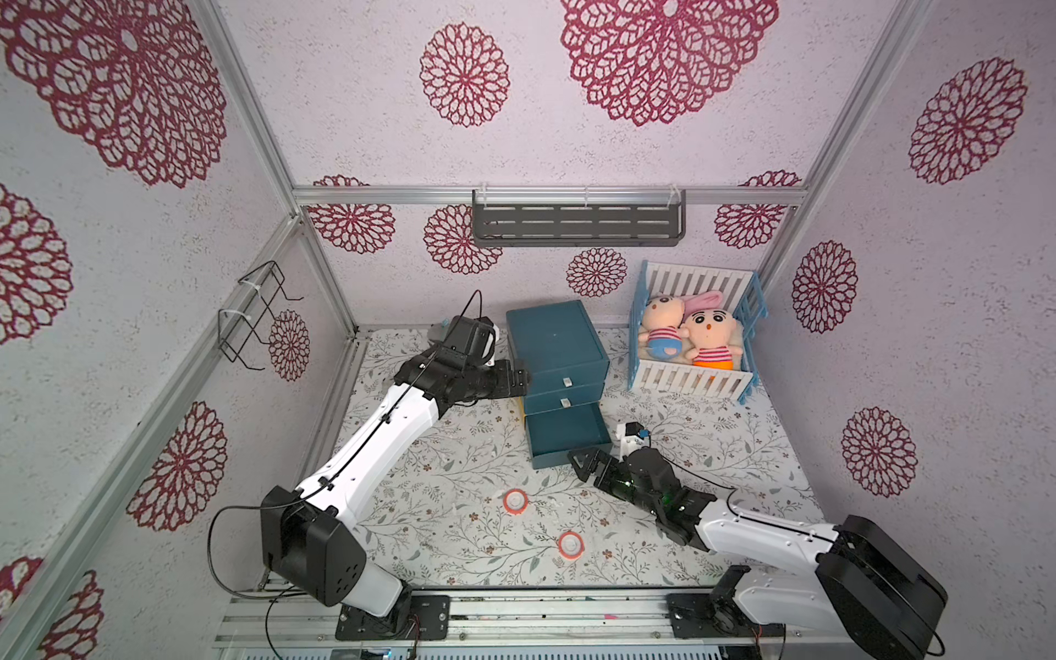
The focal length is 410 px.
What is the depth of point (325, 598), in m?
0.431
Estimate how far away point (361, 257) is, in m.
1.097
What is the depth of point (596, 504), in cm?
89.7
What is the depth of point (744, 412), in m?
1.055
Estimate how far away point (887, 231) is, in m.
0.767
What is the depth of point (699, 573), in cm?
80.9
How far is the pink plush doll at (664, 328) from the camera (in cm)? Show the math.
Actual span ≈ 16.8 cm
Edge pixels: (659, 359), (670, 297)
Span in the image = sqrt((670 - 659)^2 + (359 - 297)^2) = 63 px
Distance = focal length * actual span / span in the image = 410 * 16.8 / 63 = 109.3 cm
